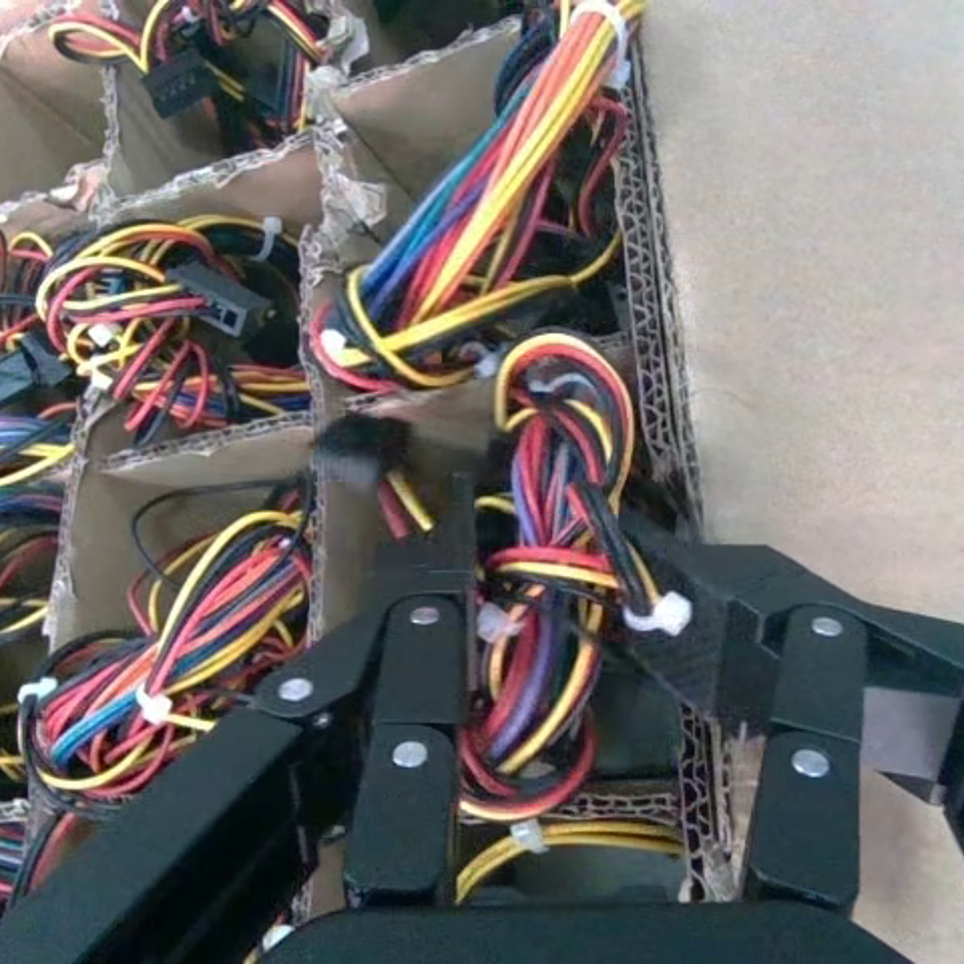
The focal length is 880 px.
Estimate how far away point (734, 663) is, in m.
0.128
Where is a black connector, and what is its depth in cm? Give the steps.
Pixel: (183, 85)
Edges: (151, 98), (209, 65)
Span in pixels = √((209 - 151)² + (98 - 65)²) = 67 px
Physical span ≈ 2.2 cm
Depth = focal length × physical span / span in pixels = 880 × 2.2 / 67 = 28.9 cm
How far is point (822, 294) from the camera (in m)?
0.157
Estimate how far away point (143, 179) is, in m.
0.280
